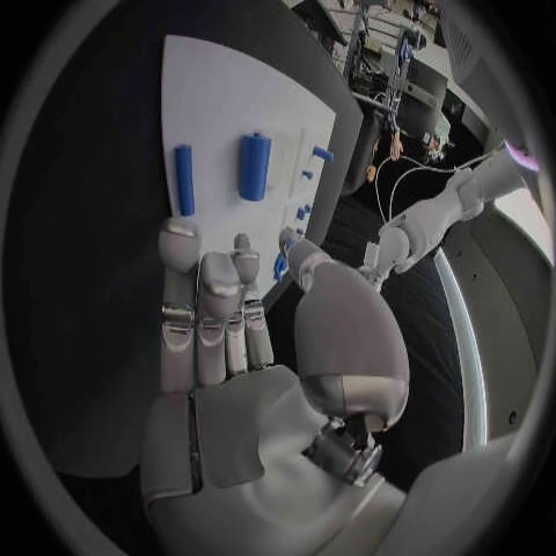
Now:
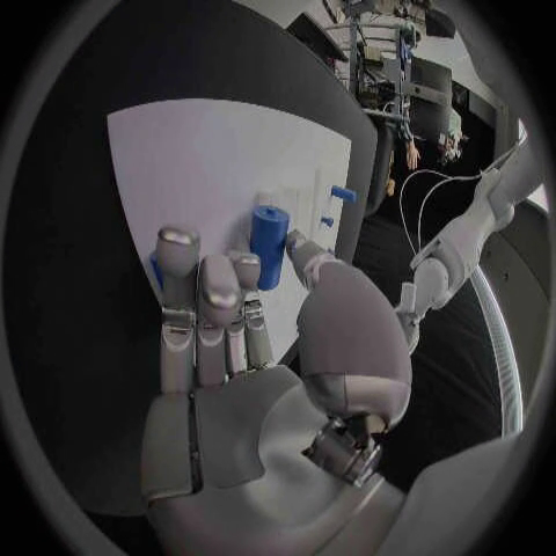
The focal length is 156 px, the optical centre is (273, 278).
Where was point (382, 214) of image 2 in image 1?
[362, 200]
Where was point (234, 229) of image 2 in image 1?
[234, 153]
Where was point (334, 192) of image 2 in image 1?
[316, 152]
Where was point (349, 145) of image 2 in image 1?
[333, 117]
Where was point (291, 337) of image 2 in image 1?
[268, 281]
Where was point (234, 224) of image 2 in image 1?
[235, 148]
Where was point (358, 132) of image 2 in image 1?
[344, 109]
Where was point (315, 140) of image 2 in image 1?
[304, 103]
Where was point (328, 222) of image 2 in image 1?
[308, 176]
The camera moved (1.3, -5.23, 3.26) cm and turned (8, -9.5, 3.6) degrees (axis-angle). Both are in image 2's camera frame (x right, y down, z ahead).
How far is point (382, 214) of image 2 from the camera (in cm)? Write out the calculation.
Match in image 1: (362, 200)
Lens distortion: too large to triangulate
Estimated depth ≈ 251.1 cm
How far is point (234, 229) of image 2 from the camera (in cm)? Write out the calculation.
Match in image 1: (234, 153)
Lens distortion: too large to triangulate
Estimated depth ≈ 13.9 cm
